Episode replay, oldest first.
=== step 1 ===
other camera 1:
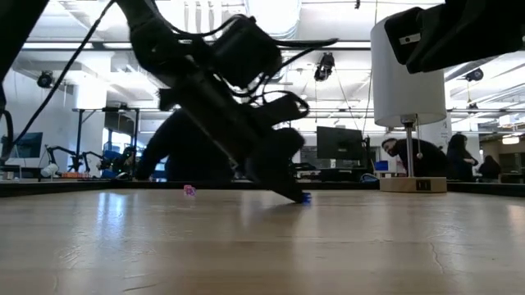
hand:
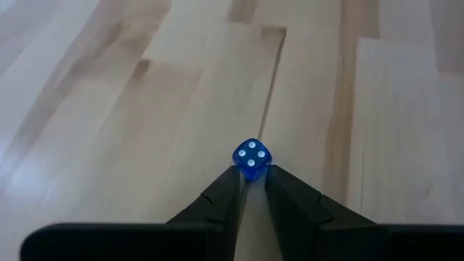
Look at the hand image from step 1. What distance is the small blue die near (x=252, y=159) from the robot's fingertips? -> 0.9 centimeters.
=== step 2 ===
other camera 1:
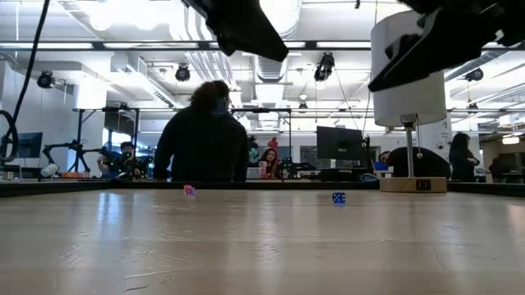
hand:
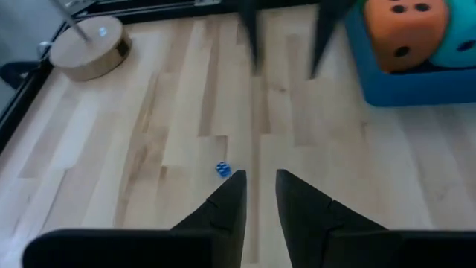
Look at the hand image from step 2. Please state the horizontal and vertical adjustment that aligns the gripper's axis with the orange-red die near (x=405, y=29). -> Roughly 18.6 centimeters right and 7.8 centimeters up.
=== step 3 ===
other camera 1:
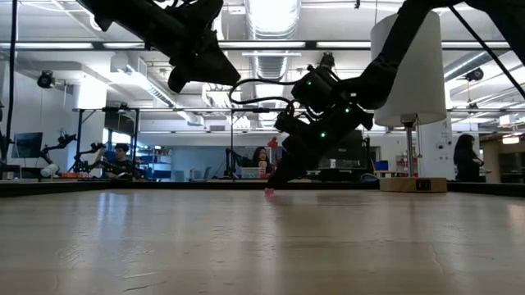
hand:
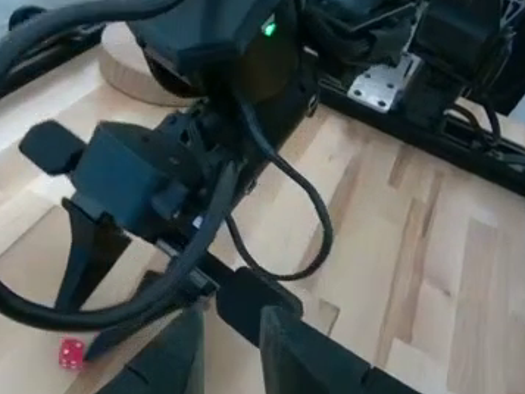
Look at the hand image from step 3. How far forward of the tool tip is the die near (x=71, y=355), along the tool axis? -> 15.7 centimeters ahead.
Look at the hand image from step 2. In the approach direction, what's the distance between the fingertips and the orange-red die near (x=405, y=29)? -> 21.4 centimeters forward.
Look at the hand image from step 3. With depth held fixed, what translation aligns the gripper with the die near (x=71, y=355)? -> Move 8.6 centimeters left and 11.2 centimeters down to align with the die near (x=71, y=355).
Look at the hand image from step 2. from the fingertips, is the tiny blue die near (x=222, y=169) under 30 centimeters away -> Yep.
